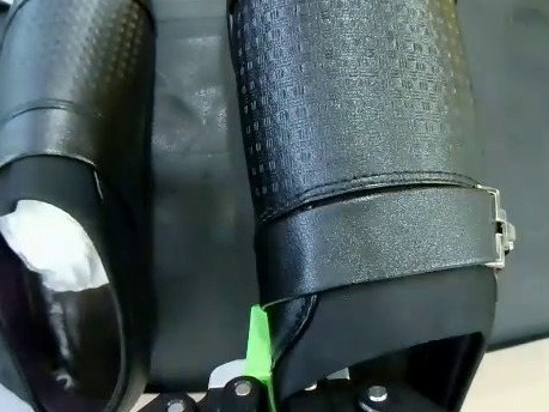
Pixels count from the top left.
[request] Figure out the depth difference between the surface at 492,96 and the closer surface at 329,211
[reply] approx. 14.4 centimetres
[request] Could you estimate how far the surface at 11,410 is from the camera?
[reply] approx. 110.9 centimetres
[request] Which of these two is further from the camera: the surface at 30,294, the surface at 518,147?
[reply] the surface at 518,147
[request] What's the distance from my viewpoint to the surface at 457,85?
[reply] approx. 10.9 centimetres
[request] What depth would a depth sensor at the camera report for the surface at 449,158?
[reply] approx. 10.2 centimetres
